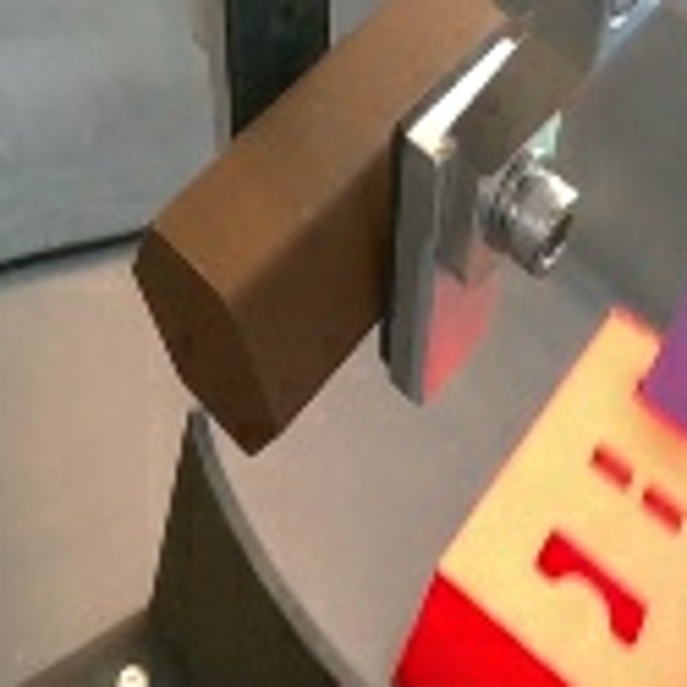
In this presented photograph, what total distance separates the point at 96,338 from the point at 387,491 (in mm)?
147

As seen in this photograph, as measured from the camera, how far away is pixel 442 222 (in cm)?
12.3

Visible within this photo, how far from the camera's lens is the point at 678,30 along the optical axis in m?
0.59

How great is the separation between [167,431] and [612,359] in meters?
0.23

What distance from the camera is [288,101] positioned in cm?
13.6

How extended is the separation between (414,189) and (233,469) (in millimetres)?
265

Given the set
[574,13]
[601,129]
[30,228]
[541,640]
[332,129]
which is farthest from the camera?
[601,129]

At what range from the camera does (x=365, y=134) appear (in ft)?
0.43

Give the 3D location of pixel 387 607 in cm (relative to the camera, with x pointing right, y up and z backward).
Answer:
(1.8, -8.2, -35.2)

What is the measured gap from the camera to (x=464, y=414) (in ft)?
1.52

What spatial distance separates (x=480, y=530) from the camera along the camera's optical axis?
32.1 cm

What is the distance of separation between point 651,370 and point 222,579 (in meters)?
0.25

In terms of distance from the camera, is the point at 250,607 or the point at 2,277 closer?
the point at 250,607

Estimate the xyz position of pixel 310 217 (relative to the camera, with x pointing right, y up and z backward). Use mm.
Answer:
(-5, 13, -125)

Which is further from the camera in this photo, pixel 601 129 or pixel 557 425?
pixel 601 129

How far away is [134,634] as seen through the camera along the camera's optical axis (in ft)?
0.96

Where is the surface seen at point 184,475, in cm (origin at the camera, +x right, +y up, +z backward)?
(-5.2, -3.3, -27.7)

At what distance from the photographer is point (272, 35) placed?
0.470 feet

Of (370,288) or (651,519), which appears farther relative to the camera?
(651,519)

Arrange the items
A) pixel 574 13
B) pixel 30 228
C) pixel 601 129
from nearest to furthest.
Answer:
pixel 574 13
pixel 30 228
pixel 601 129

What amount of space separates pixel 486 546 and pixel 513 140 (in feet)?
0.70

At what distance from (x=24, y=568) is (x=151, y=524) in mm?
53

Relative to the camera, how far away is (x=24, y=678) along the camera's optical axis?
0.904ft
